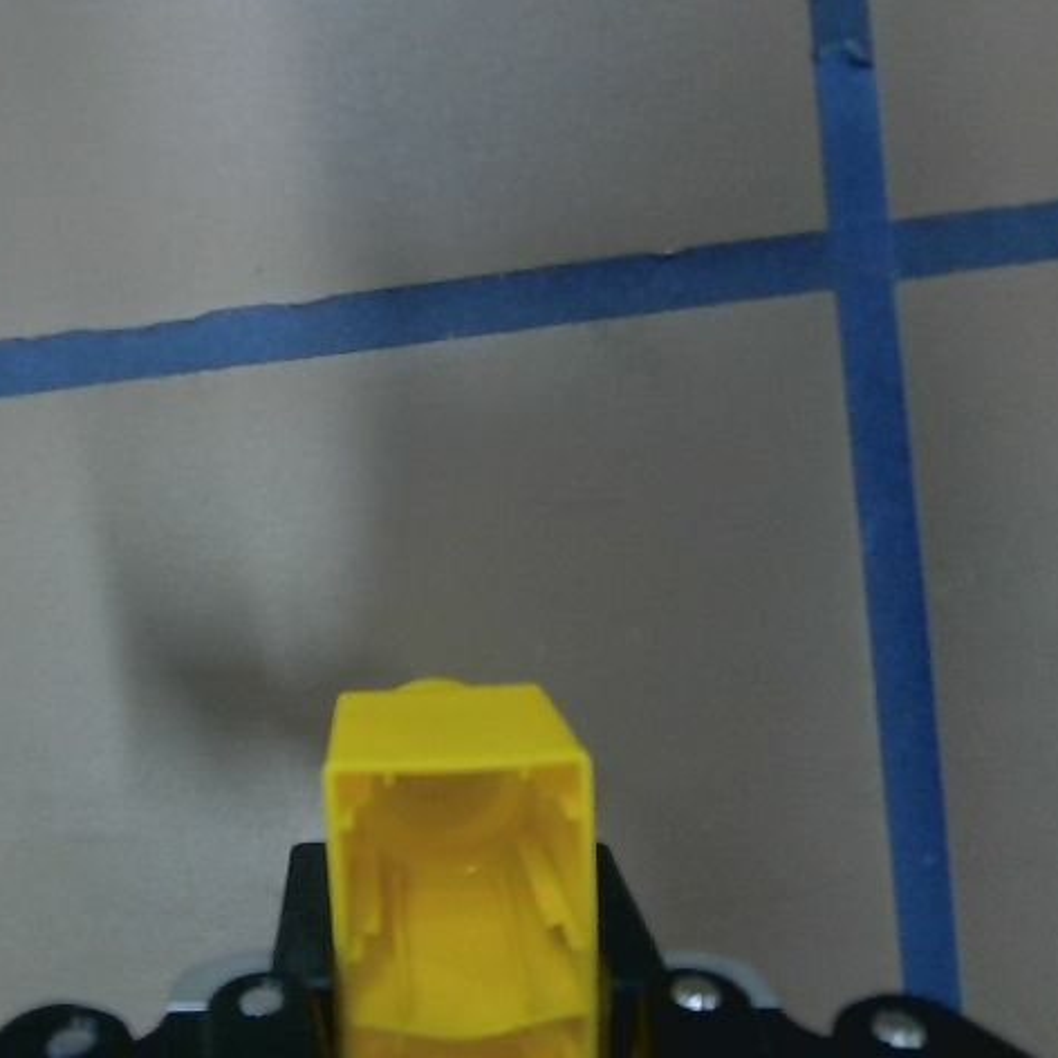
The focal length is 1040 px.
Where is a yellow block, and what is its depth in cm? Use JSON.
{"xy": [456, 783], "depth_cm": 13.5}
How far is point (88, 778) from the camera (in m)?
0.186
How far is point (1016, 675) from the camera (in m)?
0.181
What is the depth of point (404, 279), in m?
0.180
